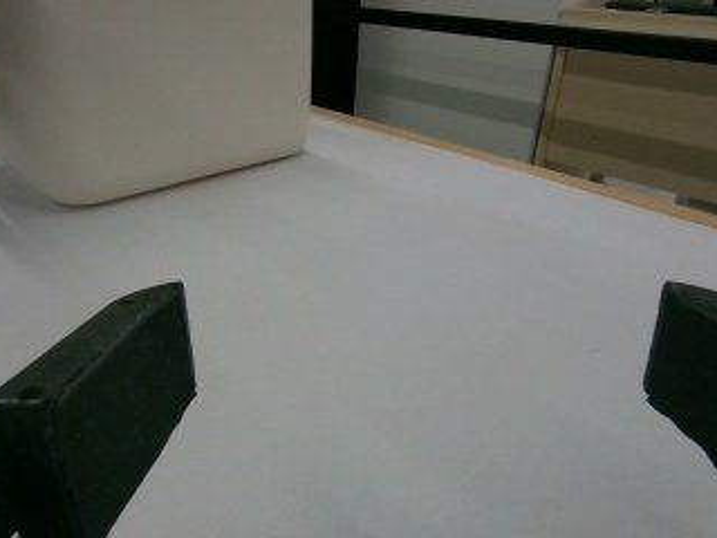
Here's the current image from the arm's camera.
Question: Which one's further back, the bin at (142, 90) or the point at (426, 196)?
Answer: The point at (426, 196) lies farther out.

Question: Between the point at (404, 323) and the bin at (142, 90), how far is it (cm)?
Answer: Roughly 25.2 centimetres in a straight line.

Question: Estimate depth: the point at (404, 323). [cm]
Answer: The camera is 25.5 centimetres from the point at (404, 323).

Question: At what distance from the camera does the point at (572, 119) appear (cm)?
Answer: That's 141.7 centimetres.

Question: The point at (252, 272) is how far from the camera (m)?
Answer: It's roughly 0.295 metres from the lens.

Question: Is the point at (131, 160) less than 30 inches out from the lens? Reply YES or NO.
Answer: YES

